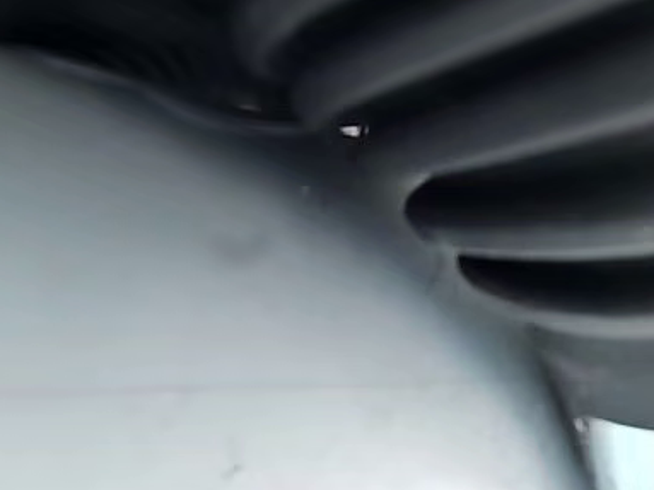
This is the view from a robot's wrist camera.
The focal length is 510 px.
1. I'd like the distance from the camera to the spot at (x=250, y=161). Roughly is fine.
7 cm
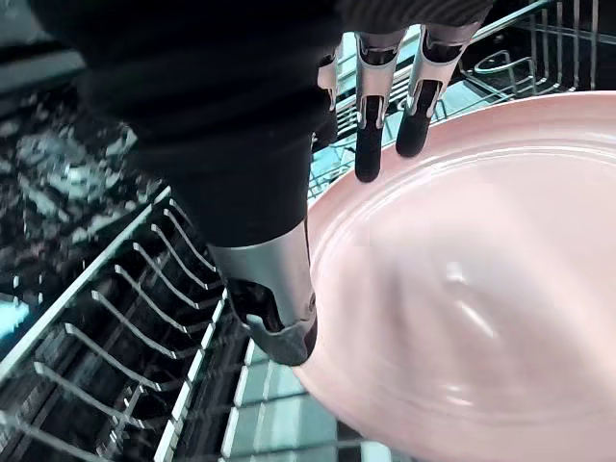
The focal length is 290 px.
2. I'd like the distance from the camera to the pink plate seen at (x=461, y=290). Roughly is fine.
14 cm
